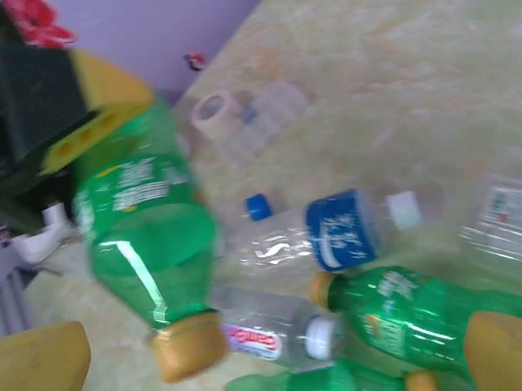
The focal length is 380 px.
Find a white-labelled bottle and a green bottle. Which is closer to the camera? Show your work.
White-labelled bottle: at (281, 330), depth ≈ 29.2 cm
Green bottle: at (147, 228), depth ≈ 15.9 cm
Depths: 15.9 < 29.2
Closer to the camera: green bottle
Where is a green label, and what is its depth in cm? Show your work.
Position in the image: (137, 184)
Opposite edges: (76, 212), (187, 170)
Size in the image = √((187 − 76)² + (212 − 170)²) = 119 px
Physical size ≈ 5.4 cm
Distance = focal length × physical size ÷ size in the image = 380 × 5.4 ÷ 119 = 17.2 cm
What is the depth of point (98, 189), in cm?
16.8
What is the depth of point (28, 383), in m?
0.073
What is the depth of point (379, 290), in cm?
26.1
